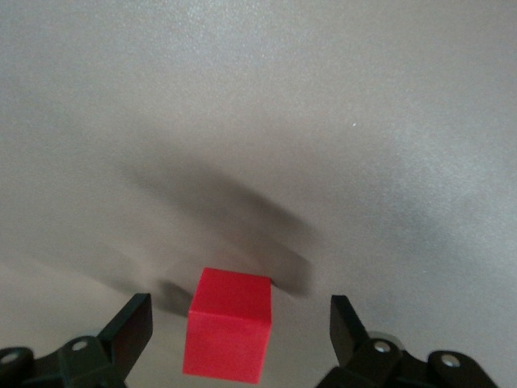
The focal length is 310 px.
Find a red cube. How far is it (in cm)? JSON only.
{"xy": [229, 326], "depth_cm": 12.1}
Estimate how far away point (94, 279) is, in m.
0.154
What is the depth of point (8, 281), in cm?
15.6
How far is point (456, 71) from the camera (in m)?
0.122
